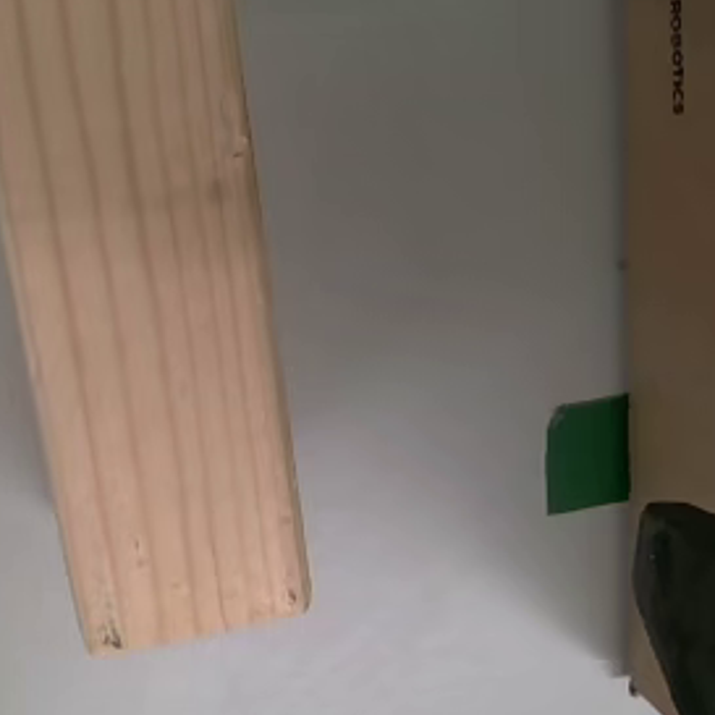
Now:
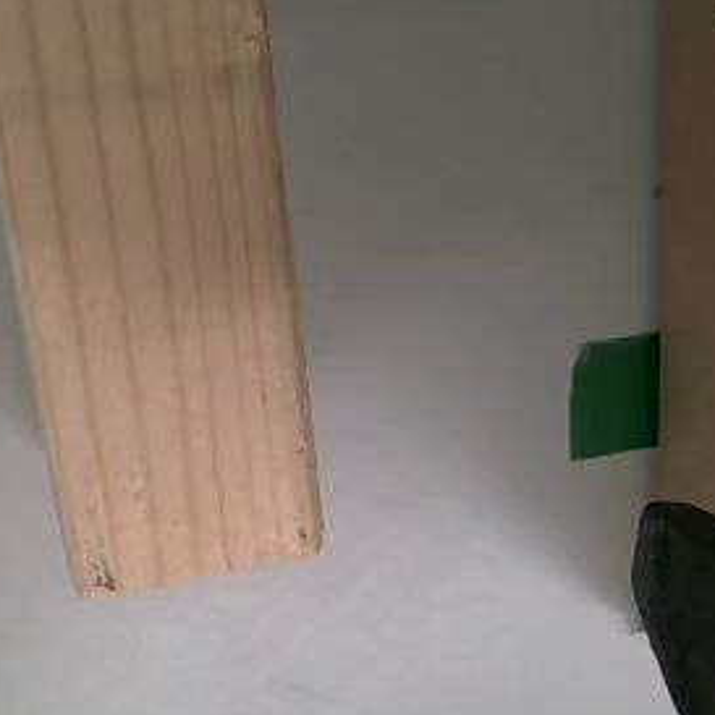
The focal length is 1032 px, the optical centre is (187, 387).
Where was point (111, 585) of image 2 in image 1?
[118, 643]
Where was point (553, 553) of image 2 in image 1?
[534, 603]
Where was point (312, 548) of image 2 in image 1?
[301, 607]
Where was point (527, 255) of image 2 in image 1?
[502, 325]
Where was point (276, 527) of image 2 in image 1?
[267, 589]
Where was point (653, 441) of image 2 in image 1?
[625, 496]
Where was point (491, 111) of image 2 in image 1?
[464, 194]
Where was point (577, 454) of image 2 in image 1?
[554, 509]
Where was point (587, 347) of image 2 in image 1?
[561, 408]
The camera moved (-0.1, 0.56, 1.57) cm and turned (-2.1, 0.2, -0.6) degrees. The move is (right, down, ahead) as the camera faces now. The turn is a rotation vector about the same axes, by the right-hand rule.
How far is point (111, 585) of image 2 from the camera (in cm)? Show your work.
Match in image 1: (118, 643)
Lens distortion: small
Without the rotation = (118, 643) rotated by (2.1, -0.2, 0.6) degrees = (113, 603)
Parallax in y = 603 - 585 = 18 px
Pixels from centre = 603 - 387 = 216 px
Depth = (focal length * move down - pixels from centre * move ahead) / parallax = (1032 * 0.56 - 216 * 1.57) / 18 = (577.92 - 339.12) / 18 = 238.8 / 18 = 13.3 cm
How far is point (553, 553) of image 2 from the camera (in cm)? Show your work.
Match in image 1: (534, 603)
Lens distortion: small
Without the rotation = (534, 603) rotated by (2.1, -0.2, 0.6) degrees = (526, 567)
Parallax in x = 526 - 553 = -27 px
Pixels from centre = 526 - 187 = 339 px
Depth = (focal length * move right - pixels from centre * move ahead) / parallax = (1032 * (-0.1) - 339 * 1.57) / (-27) = (-103.2 - 532.23) / (-27) = -635.43 / (-27) = 23.5 cm
